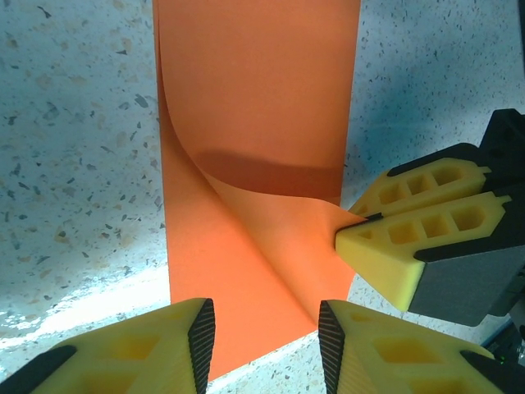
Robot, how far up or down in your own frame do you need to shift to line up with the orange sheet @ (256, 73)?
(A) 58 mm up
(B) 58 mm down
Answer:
(A)
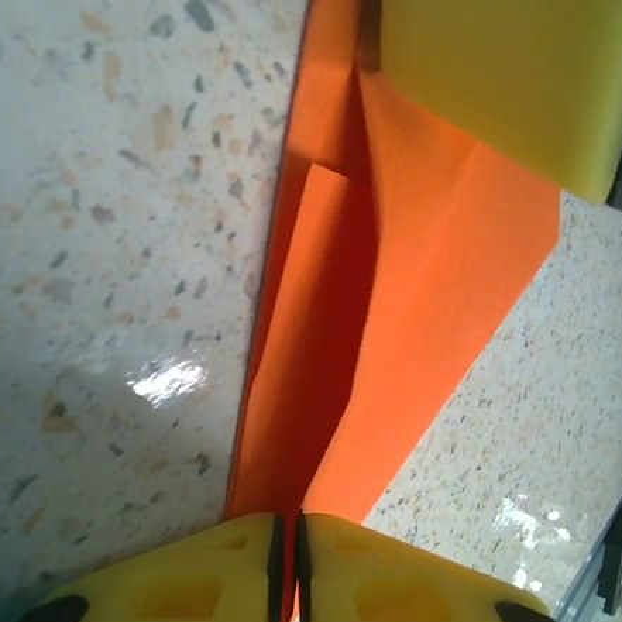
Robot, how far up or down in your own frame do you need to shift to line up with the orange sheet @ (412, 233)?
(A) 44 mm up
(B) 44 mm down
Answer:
(A)
